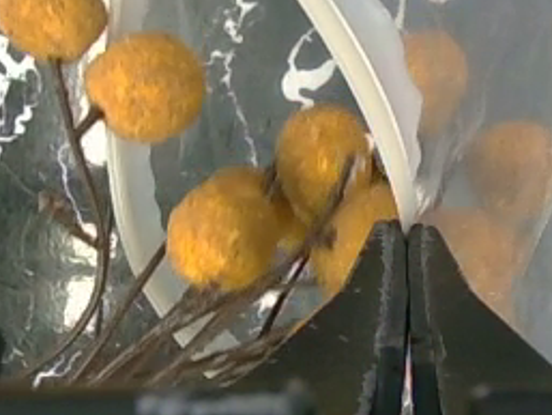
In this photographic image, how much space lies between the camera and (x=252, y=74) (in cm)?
36.3

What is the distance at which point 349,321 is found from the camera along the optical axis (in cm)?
9.9

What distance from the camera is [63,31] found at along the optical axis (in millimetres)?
177

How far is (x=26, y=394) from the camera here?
0.121 feet

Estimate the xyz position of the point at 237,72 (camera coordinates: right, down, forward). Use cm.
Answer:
(-1.6, -5.8, 36.4)

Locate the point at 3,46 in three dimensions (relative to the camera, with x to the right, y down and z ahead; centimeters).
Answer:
(-11.5, -7.0, 37.8)

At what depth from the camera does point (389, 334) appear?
0.095 meters

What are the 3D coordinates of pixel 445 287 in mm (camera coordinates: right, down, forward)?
(22, 10, 109)

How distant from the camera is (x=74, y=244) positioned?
0.400 m

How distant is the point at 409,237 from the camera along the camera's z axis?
13.6 centimetres

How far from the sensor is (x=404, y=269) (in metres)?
0.120

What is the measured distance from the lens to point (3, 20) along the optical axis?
0.595ft
